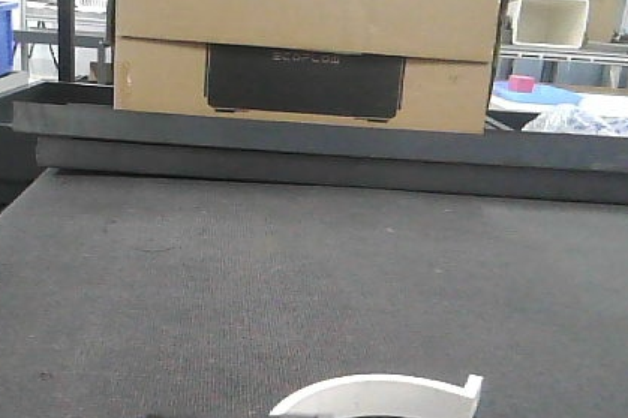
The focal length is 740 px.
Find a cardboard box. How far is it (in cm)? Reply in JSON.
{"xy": [239, 24], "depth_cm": 86.4}
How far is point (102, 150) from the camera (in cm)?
88.7
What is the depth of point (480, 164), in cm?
89.7
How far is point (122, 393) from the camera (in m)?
0.43
